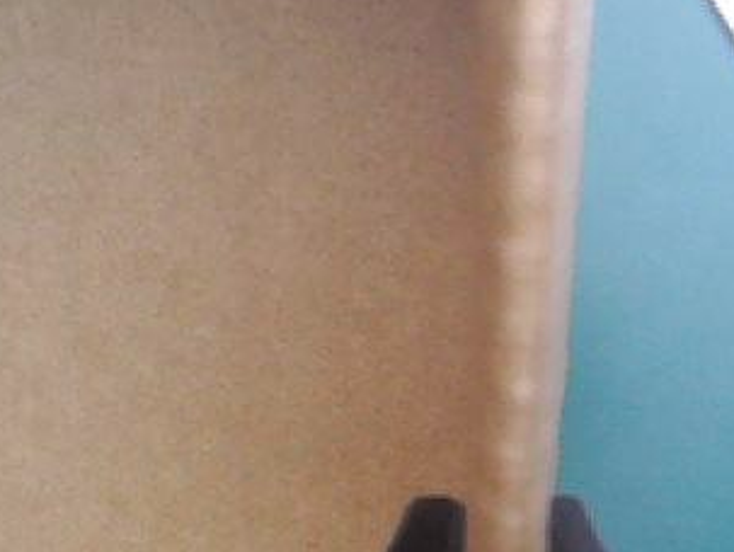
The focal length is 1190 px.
(1) In three-dimensional space, how far apart are pixel (643, 3) and pixel (8, 231)?
Solution: About 14.3 cm apart.
(2) Find out if pixel (427, 548) is farther than 20 cm from the camera
True or false?
Solution: false
(3) Of pixel (209, 129) and pixel (667, 391), which is a longer way from the camera?
Solution: Pixel (667, 391) is farther.
(4) Can you measure pixel (209, 129) to pixel (667, 391)?
Solution: Straight line: 12.8 cm.
(5) What's the difference between how far pixel (643, 3) is and how far pixel (39, 381) is from the camera?
Solution: Pixel (643, 3) is 6.0 cm farther back.
